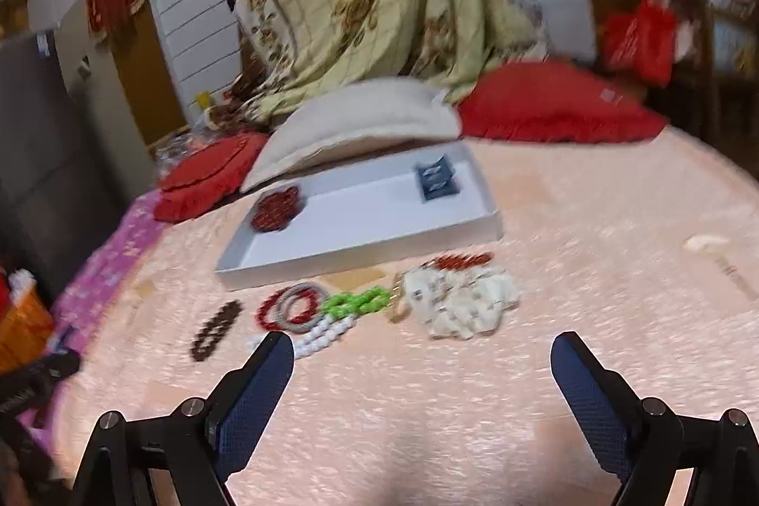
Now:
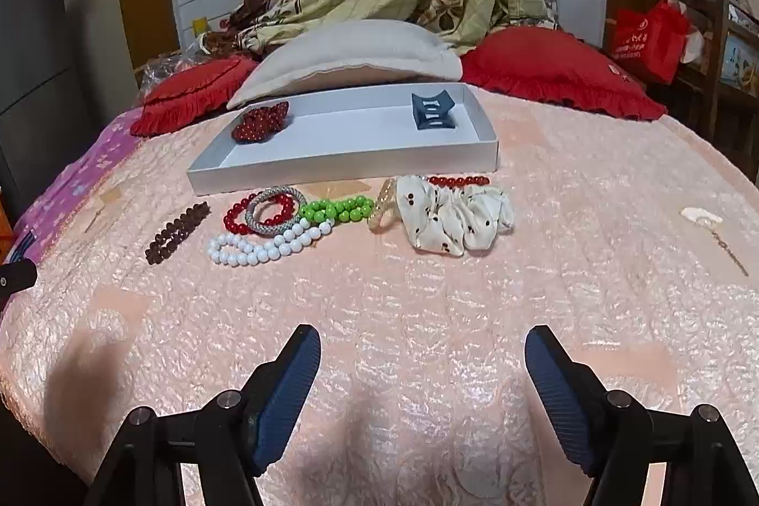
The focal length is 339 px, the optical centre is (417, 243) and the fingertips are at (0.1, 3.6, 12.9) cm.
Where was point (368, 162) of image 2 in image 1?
[379, 250]
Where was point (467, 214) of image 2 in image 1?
[472, 300]
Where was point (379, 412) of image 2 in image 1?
[408, 484]
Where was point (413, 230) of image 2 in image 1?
[424, 321]
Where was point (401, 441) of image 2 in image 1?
out of view
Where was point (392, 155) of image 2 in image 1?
[400, 241]
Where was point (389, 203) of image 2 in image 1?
[402, 293]
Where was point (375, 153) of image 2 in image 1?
[385, 242]
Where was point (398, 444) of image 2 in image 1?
out of view
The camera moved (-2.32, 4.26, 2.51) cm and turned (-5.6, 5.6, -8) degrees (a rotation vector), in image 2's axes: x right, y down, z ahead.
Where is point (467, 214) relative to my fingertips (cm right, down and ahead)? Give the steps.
Match in image 1: (472, 300)
Lens distortion: small
With the camera's turn undone = (472, 300) rotated by (5.6, -5.6, 8) degrees = (432, 271)
Shift in y = 271 - 214 = 57 px
Pixels from centre = 271 - 243 = 28 px
Depth = (focal length * move down - pixels from centre * move ahead) / shift = (339 * 4.26 - 28 * 2.51) / 57 = (1444.14 - 70.28) / 57 = 1373.86 / 57 = 24.1 cm
Right of the camera = (x - centre x) * depth / focal length = (467 - 417) * 24.1 / 339 = 3.6 cm
Down from the camera = (y - centre y) * depth / focal length = (214 - 243) * 24.1 / 339 = -2.1 cm
From the fingertips = (right, down, depth) - fingertips = (3.6, -2.1, 24.1) - (0.1, 3.6, 12.9) = (3.5, -5.7, 11.2) cm
Between the fingers? no
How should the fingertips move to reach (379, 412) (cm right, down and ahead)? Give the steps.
Match in image 1: (408, 484)
Lens distortion: too large to triangulate
Depth by eye ≈ 15.7 cm
Right of the camera ≈ -1.9 cm
Down from the camera ≈ 8.7 cm
From the fingertips = (right, down, depth) - fingertips = (-1.9, 8.7, 15.7) - (0.1, 3.6, 12.9) = (-2.0, 5.1, 2.8) cm
Between the fingers? no
